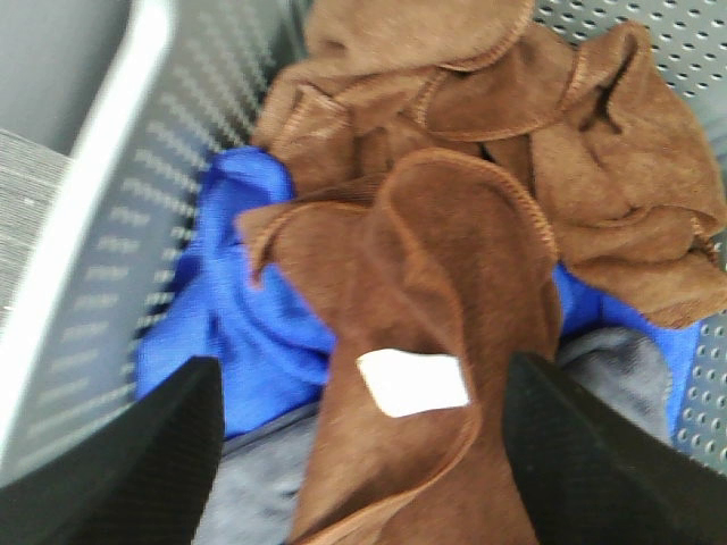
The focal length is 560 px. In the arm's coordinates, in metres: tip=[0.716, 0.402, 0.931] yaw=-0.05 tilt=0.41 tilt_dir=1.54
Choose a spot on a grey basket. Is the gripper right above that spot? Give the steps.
Grey basket: at (170, 172)
Spot straight below the gripper: (358, 348)
Offset right in the picture ~ -0.072 m
Offset up in the picture ~ 0.063 m
Picture right, in the arm's axes = (cos(yaw), sin(yaw)) = (cos(-0.05), sin(-0.05)) = (0.999, -0.050)
Picture up, in the arm's axes = (-sin(yaw), cos(yaw)) = (0.050, 0.999)
Move = offset right * picture right + offset up * picture up = -0.072 * (0.999, -0.050) + 0.063 * (0.050, 0.999) = (-0.069, 0.067) m
Target = tip + move = (0.716, 0.402) + (-0.069, 0.067) = (0.647, 0.469) m
Distance to move = sqrt((-0.069)**2 + 0.067**2) = 0.096 m
Lined up (within 0.02 m)? 0.096 >= 0.02, so no
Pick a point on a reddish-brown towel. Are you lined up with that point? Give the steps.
Reddish-brown towel: at (456, 227)
Spot straight below the gripper: (358, 348)
Offset right in the picture ~ 0.038 m
Offset up in the picture ~ 0.045 m
Picture right, in the arm's axes = (cos(yaw), sin(yaw)) = (cos(-0.05), sin(-0.05)) = (0.999, -0.050)
Picture up, in the arm's axes = (-sin(yaw), cos(yaw)) = (0.050, 0.999)
Move = offset right * picture right + offset up * picture up = 0.038 * (0.999, -0.050) + 0.045 * (0.050, 0.999) = (0.040, 0.043) m
Target = tip + move = (0.716, 0.402) + (0.040, 0.043) = (0.756, 0.445) m
Distance to move = sqrt(0.040**2 + 0.043**2) = 0.059 m
Lined up (within 0.02 m)? 0.059 >= 0.02, so no
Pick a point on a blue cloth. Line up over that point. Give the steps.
Blue cloth: at (227, 329)
Spot straight below the gripper: (358, 348)
Offset right in the picture ~ -0.056 m
Offset up in the picture ~ 0.001 m
Picture right, in the arm's axes = (cos(yaw), sin(yaw)) = (cos(-0.05), sin(-0.05)) = (0.999, -0.050)
Picture up, in the arm's axes = (-sin(yaw), cos(yaw)) = (0.050, 0.999)
Move = offset right * picture right + offset up * picture up = -0.056 * (0.999, -0.050) + 0.001 * (0.050, 0.999) = (-0.056, 0.004) m
Target = tip + move = (0.716, 0.402) + (-0.056, 0.004) = (0.660, 0.406) m
Distance to move = sqrt((-0.056)**2 + 0.004**2) = 0.056 m
Already lined up (within 0.02 m)? 0.056 >= 0.02, so no
